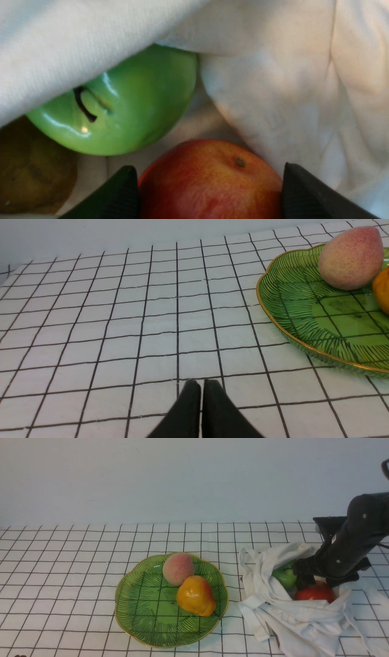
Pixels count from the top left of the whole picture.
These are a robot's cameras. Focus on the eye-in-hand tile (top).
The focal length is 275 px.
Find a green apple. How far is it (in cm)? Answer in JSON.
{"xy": [127, 106], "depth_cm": 9.6}
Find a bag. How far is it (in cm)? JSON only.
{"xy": [288, 76], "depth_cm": 14.0}
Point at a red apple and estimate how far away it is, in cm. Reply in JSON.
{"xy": [209, 179], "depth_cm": 11.0}
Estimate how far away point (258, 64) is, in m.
0.139
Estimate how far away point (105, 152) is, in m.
0.107
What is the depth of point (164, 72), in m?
0.100
